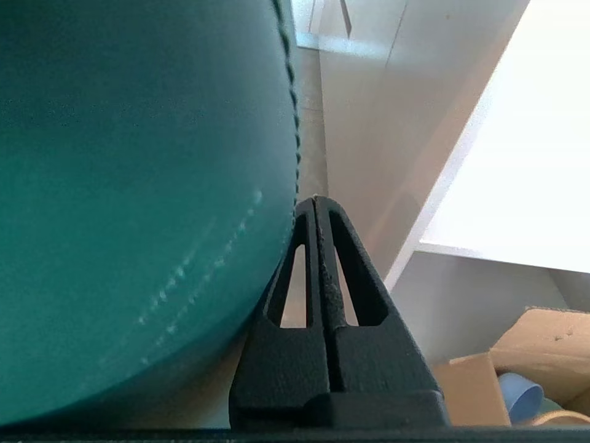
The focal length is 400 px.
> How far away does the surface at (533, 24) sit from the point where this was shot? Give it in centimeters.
35.0 centimeters.
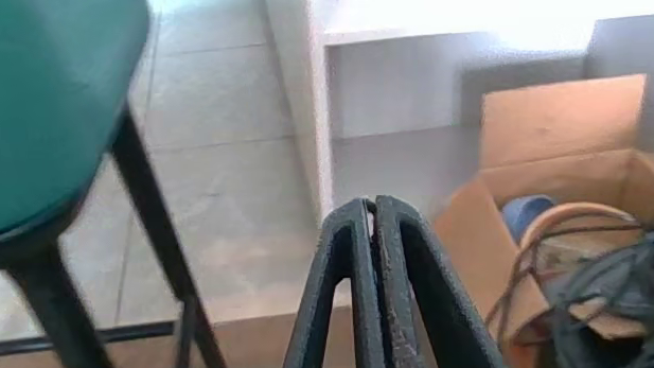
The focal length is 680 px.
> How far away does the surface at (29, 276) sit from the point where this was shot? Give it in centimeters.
47.6 centimeters.
